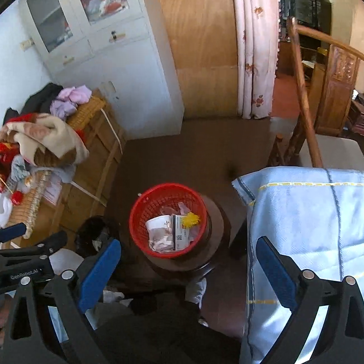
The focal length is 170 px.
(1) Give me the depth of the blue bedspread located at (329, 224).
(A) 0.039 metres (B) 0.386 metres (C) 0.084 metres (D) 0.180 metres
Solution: D
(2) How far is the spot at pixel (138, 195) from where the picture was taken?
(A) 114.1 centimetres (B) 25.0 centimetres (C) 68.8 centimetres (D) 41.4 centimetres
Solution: A
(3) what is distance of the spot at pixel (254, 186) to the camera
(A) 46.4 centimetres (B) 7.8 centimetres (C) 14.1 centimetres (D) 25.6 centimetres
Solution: D
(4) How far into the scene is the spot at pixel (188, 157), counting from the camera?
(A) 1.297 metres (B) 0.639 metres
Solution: A
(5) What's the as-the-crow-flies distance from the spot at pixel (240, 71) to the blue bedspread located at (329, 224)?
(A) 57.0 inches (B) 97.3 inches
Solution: A
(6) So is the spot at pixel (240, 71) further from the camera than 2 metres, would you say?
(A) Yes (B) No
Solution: B
